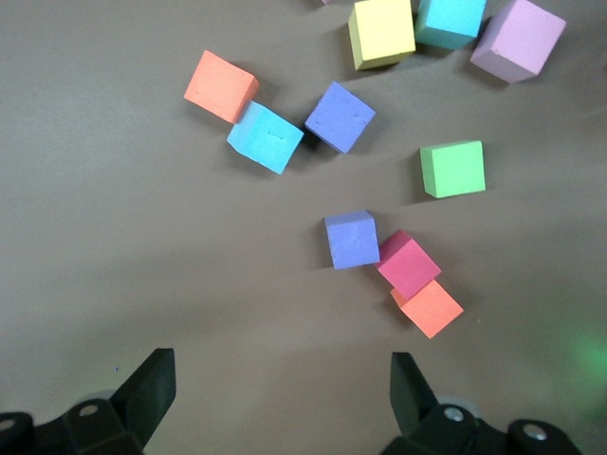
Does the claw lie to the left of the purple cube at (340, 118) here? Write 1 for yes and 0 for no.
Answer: 1
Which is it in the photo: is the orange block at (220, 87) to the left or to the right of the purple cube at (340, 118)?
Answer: left
